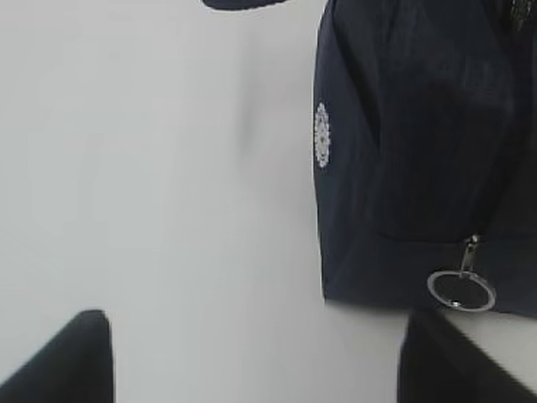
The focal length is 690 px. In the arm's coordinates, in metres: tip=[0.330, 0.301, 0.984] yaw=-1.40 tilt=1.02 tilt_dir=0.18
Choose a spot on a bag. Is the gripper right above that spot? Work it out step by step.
Bag: at (464, 74)
Spot straight below the gripper: below the picture
Error right in the picture ≈ 0.072 m
Error up in the picture ≈ 0.121 m
Picture right, in the arm's axes = (cos(yaw), sin(yaw)) = (cos(-1.40), sin(-1.40)) = (0.170, -0.985)
Picture up, in the arm's axes = (-sin(yaw), cos(yaw)) = (0.985, 0.170)
Move = error right × picture right + error up × picture up = 0.072 × (0.170, -0.985) + 0.121 × (0.985, 0.170) = (0.131, -0.050) m
New position = tip + move = (0.330, 0.301) + (0.131, -0.050) = (0.461, 0.251) m
Length of the move = √(0.131² + (-0.050)²) = 0.140 m
Lined up (within 0.02 m)? 0.140 ≥ 0.02, so no
